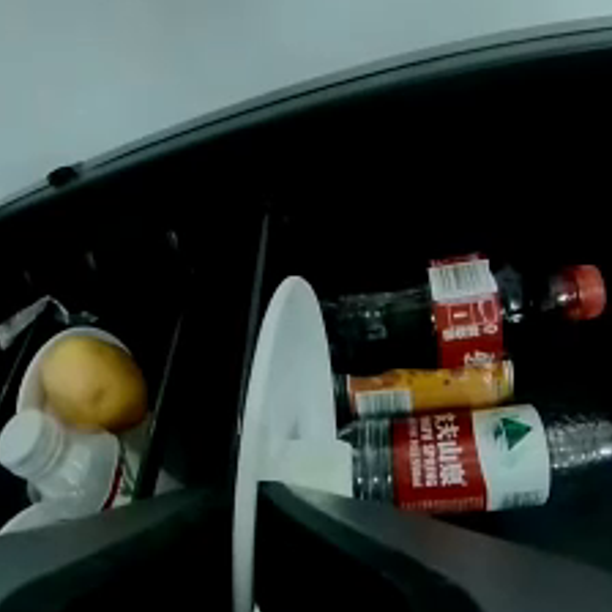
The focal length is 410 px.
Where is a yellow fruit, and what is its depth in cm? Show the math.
Position in the image: (91, 378)
Endpoints: (42, 383), (143, 383)
Size in pixels = 143 - 42 = 101 px
Actual size ≈ 7.0 cm
Depth = focal length × actual size / size in pixels = 410 × 7.0 / 101 = 28.4 cm
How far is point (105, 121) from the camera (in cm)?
52.4
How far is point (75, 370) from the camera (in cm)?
26.6
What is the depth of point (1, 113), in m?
0.523
